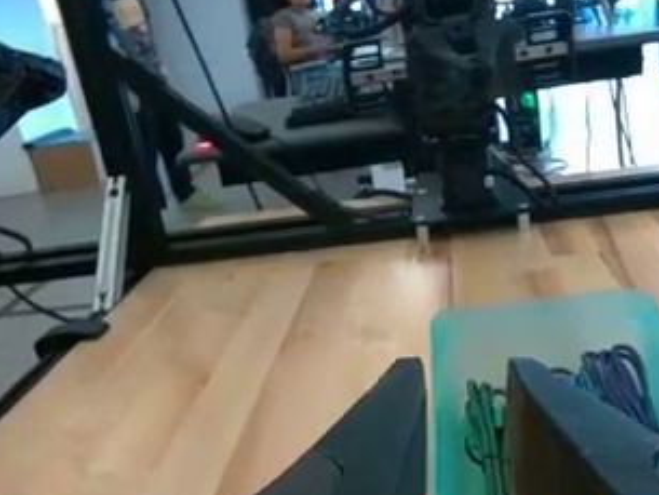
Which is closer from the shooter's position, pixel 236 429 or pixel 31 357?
pixel 236 429

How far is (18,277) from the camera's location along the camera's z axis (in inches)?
32.97

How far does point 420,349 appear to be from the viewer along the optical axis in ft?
1.704

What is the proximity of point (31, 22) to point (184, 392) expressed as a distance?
17.374 ft

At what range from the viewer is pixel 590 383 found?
37.3 cm

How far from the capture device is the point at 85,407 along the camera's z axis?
0.531 m

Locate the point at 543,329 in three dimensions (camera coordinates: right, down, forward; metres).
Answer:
(0.129, 0.049, 0.409)

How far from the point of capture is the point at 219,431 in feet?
1.515

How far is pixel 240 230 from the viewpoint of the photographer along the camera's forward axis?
824 millimetres

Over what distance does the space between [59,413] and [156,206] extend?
323 mm

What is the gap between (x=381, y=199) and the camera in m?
0.877

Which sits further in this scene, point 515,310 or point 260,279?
point 260,279

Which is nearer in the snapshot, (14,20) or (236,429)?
(236,429)

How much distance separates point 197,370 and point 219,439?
4.30 inches

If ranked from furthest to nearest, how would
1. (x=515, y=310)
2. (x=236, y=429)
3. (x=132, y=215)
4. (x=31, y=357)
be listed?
(x=132, y=215), (x=31, y=357), (x=236, y=429), (x=515, y=310)

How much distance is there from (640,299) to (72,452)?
0.370 meters

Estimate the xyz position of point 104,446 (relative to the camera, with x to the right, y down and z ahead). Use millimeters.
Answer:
(-145, 130, 472)

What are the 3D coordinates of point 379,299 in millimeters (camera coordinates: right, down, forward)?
(45, 46, 615)

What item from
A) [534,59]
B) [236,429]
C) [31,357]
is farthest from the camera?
[534,59]

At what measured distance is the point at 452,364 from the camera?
1.352 feet

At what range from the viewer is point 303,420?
1.498 feet

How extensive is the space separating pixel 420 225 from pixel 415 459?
25.88 inches
